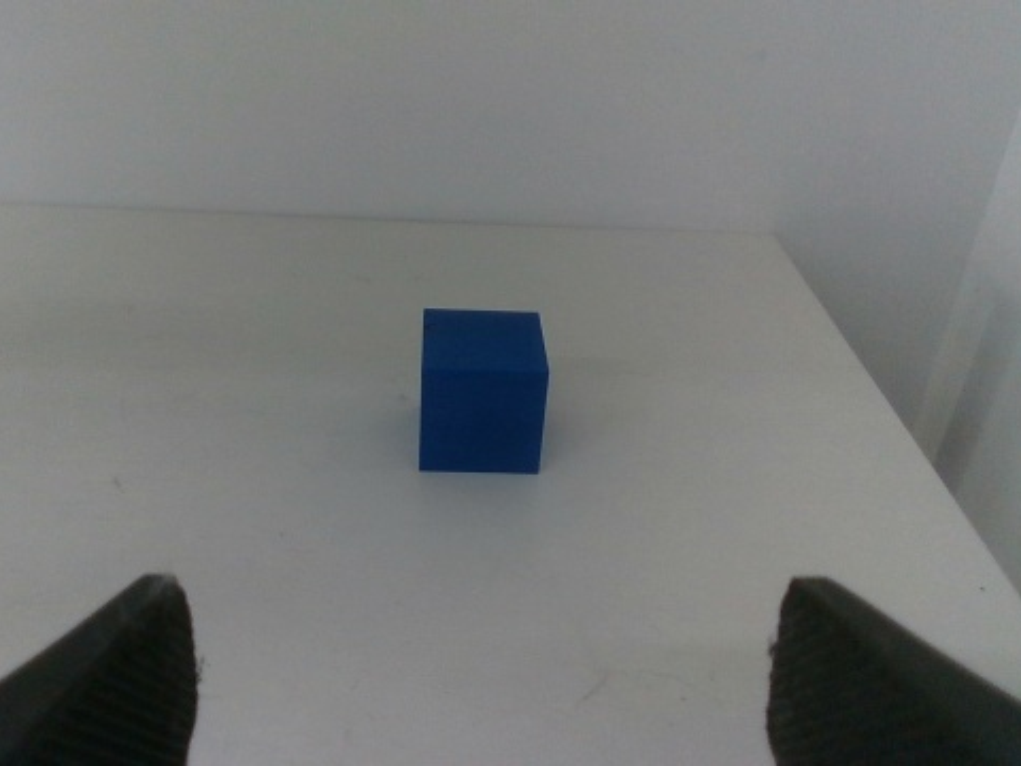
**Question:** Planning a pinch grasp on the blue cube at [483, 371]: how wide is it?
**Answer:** I'd say 49 mm.

